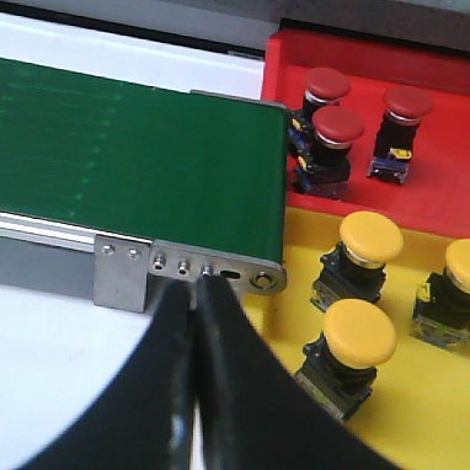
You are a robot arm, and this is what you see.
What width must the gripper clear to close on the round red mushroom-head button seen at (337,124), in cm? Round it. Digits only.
4
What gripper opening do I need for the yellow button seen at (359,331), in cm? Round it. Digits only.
4
